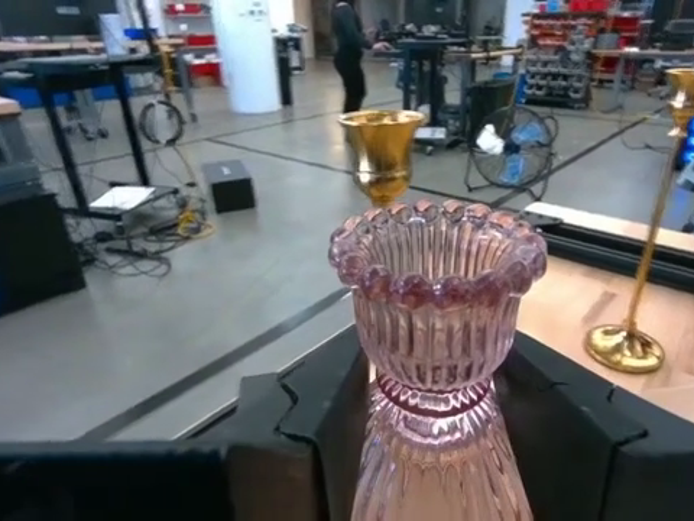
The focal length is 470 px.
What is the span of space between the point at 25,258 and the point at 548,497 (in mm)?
2615

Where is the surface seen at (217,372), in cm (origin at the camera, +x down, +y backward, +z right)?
(41.5, -177.6, -47.4)

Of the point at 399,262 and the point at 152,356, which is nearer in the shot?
the point at 399,262

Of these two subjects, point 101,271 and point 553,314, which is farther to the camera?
point 101,271

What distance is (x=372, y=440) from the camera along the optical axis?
4.04 inches

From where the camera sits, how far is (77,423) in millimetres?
1605

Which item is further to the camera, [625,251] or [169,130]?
[169,130]

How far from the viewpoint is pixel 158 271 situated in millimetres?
2519

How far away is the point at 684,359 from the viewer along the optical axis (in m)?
0.379

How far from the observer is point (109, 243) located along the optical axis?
2.876 metres

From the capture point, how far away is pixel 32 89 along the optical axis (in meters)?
2.657

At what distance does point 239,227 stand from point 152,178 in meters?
1.102

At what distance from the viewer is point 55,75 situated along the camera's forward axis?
8.399ft

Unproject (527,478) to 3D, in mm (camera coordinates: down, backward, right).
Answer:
(41, -84, 34)

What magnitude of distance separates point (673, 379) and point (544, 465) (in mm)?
375

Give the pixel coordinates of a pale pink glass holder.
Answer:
(437, 348)

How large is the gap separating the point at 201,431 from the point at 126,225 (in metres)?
2.959

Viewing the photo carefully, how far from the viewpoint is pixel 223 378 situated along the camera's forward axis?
1.748 meters
